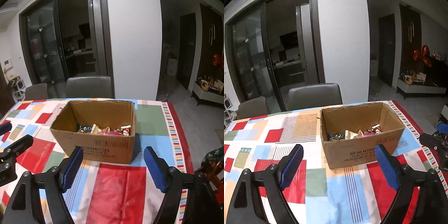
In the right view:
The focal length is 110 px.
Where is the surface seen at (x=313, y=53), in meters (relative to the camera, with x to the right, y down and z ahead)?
(-0.290, -0.755, 1.185)

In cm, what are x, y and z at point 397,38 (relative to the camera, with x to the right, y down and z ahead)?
(141.0, -176.8, 172.8)

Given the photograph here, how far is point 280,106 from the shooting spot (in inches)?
61.44

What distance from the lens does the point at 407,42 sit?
61.90 inches

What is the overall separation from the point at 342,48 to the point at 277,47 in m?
3.004

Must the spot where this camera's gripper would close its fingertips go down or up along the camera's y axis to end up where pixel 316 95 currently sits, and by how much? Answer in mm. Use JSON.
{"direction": "up", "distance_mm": 150}

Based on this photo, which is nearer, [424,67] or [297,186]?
[297,186]

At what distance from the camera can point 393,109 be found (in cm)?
57.6

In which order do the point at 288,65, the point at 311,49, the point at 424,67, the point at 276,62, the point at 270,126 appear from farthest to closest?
the point at 276,62 > the point at 288,65 > the point at 424,67 > the point at 311,49 > the point at 270,126

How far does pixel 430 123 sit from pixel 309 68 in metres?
2.262

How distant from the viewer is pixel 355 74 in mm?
1314

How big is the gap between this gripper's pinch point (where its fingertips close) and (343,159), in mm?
189

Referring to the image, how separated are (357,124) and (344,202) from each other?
0.948 ft

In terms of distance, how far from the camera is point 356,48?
1.109m

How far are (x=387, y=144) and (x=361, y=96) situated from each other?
129.9 centimetres

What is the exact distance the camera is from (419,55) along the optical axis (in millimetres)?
1608

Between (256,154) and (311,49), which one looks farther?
(311,49)

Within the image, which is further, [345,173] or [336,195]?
[345,173]

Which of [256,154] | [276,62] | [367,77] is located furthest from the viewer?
[276,62]

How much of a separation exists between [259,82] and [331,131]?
1.582 metres

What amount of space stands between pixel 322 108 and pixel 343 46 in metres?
0.898

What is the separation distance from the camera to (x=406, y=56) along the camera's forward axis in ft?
5.861

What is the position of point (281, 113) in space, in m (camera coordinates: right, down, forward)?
(-0.364, 0.004, 0.643)

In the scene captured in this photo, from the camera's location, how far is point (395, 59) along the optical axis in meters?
2.084

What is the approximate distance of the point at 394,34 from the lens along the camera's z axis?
1.773 metres

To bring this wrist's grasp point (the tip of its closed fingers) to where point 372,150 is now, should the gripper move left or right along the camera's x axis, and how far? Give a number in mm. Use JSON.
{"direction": "right", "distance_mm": 102}

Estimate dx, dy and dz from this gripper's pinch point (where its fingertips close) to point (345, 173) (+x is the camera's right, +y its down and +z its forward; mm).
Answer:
(27, 162, 180)
